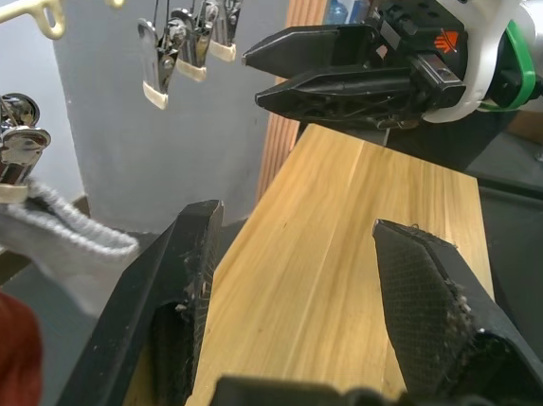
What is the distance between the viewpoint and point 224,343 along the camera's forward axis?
33.3cm

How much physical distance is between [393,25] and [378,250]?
12.7 centimetres

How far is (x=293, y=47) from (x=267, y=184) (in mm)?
400

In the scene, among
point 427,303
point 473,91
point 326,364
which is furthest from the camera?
point 326,364

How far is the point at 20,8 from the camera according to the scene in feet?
0.532

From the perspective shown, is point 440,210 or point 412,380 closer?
point 412,380

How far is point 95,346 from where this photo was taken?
0.056 metres

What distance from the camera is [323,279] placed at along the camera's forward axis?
391 millimetres

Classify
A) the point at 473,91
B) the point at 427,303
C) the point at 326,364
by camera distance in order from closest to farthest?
the point at 427,303
the point at 473,91
the point at 326,364

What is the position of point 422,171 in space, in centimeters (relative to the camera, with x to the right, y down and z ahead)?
(22.9, -4.8, 56.6)

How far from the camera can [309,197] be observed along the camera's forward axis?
48.4 centimetres

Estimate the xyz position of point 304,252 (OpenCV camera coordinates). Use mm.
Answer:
(36, 55, 417)

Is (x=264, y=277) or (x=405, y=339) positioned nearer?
(x=405, y=339)

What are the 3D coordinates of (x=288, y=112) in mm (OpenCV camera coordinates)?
(8, -41, 171)

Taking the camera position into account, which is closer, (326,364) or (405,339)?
(405,339)

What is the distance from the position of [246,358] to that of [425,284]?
0.922 feet

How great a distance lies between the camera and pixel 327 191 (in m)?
0.494

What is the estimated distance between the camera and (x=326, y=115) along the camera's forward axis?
0.171m

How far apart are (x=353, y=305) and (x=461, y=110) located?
0.781ft

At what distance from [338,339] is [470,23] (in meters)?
0.270

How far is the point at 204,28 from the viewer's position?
20.3cm

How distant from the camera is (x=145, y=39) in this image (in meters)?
0.205

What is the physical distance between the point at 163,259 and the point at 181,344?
0.050ft
